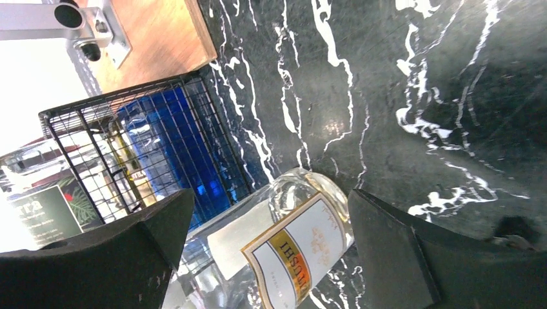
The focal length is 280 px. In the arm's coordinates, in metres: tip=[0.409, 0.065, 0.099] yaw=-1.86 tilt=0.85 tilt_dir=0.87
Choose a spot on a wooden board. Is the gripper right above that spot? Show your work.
Wooden board: at (164, 26)
Spot straight below the gripper: (356, 138)
Gap right in the image ≈ -0.231 m
Gap up in the image ≈ 0.055 m
Image right, in the arm's axes = (cos(yaw), sin(yaw)) = (cos(-1.86), sin(-1.86)) = (-0.285, -0.958)
Image up, in the arm's axes = (-sin(yaw), cos(yaw)) = (0.958, -0.285)
Move = gap right * image right + gap up * image up = -0.231 * (-0.285, -0.958) + 0.055 * (0.958, -0.285) = (0.119, 0.206) m
Goal = tip + move = (0.409, 0.065) + (0.119, 0.206) = (0.528, 0.271) m
Length of the move = sqrt(0.119^2 + 0.206^2) = 0.238 m
Lined up (within 0.02 m)? 0.238 >= 0.02, so no
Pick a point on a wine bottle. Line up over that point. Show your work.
Wine bottle: at (260, 253)
Spot straight below the gripper: (356, 138)
Gap right in the image ≈ -0.003 m
Gap up in the image ≈ -0.047 m
Image right, in the arm's axes = (cos(yaw), sin(yaw)) = (cos(-1.86), sin(-1.86)) = (-0.285, -0.958)
Image up, in the arm's axes = (-sin(yaw), cos(yaw)) = (0.958, -0.285)
Move = gap right * image right + gap up * image up = -0.003 * (-0.285, -0.958) + (-0.047) * (0.958, -0.285) = (-0.044, 0.016) m
Goal = tip + move = (0.409, 0.065) + (-0.044, 0.016) = (0.365, 0.081) m
Length of the move = sqrt((-0.044)^2 + 0.016^2) = 0.047 m
Lined up already (within 0.02 m)? 0.047 >= 0.02, so no
